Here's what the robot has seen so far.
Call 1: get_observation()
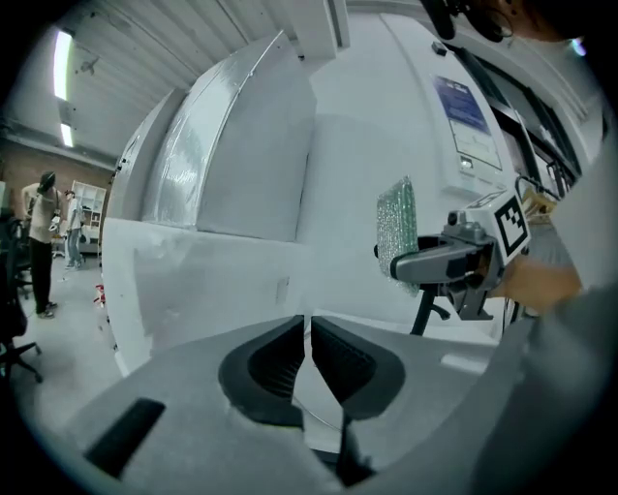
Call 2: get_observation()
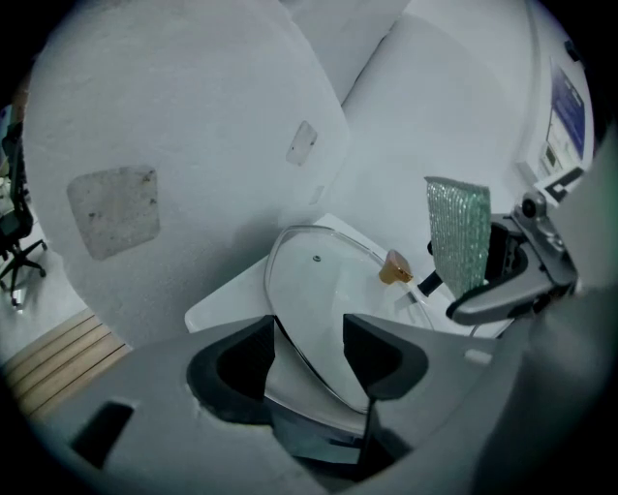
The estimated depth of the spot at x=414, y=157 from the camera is 31.4 cm.
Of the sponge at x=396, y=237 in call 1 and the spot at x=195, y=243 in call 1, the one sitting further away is the sponge at x=396, y=237 in call 1.
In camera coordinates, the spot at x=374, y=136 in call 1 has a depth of 51.4 cm.
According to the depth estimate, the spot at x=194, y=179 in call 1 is 19.5 cm from the camera.
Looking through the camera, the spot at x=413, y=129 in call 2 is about 28.4 cm away.
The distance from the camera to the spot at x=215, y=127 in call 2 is 7.6 cm.
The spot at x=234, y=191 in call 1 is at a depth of 24.8 cm.
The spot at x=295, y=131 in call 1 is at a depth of 42.4 cm.
